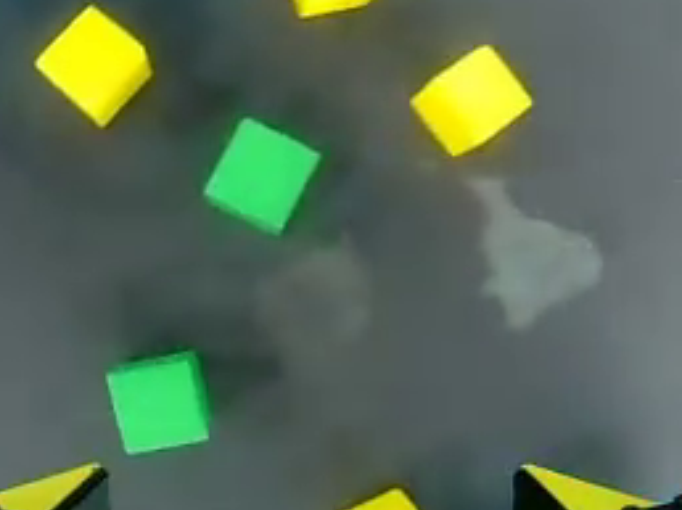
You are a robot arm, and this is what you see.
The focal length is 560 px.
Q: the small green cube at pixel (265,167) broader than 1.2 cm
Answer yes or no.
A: yes
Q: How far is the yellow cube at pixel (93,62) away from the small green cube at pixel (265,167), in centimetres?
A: 7.5
